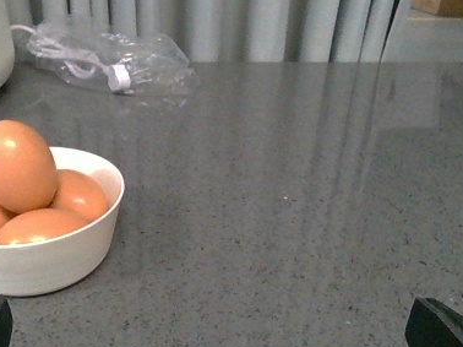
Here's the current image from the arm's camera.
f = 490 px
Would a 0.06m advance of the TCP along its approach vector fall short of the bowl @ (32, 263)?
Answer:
yes
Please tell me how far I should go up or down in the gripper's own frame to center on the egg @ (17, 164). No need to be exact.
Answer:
It's 0.05m down in the gripper's frame.
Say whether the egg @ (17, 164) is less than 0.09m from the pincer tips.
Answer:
no
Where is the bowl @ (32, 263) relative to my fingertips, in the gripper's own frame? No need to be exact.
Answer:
It's 0.07m left, 0.08m down and 0.13m forward.
